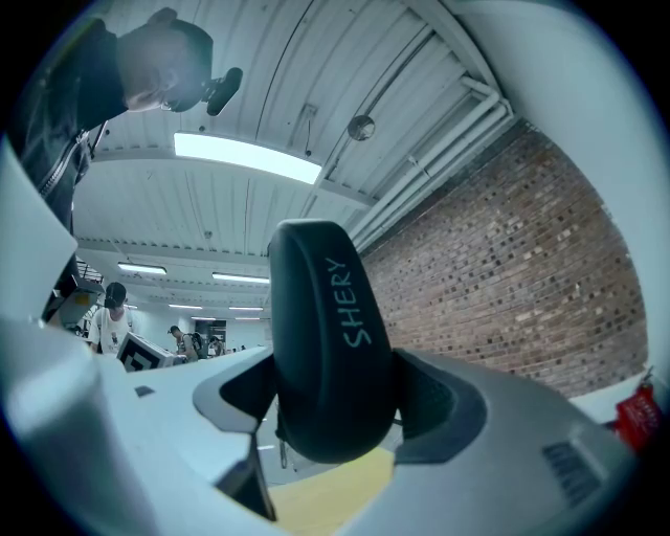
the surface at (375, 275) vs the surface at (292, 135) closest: surface at (292, 135)
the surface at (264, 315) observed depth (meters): 4.59
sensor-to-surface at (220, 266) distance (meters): 2.56
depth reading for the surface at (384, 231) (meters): 2.10
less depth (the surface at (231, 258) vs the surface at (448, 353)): surface at (448, 353)
